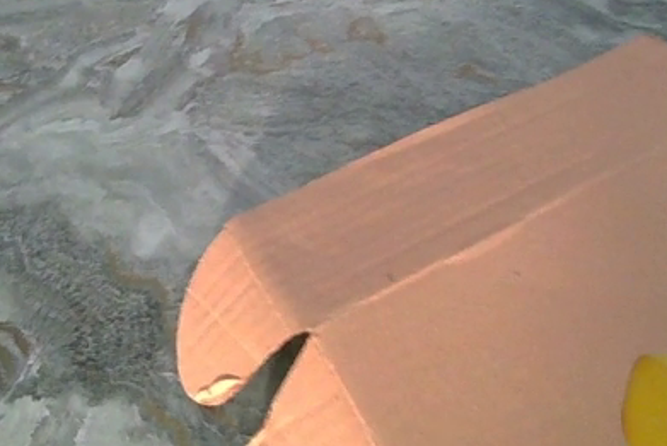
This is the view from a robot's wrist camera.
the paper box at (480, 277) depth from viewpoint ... 155 mm.
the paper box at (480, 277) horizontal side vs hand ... Right.
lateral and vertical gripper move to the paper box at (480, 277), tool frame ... Right 46 mm and down 23 mm.
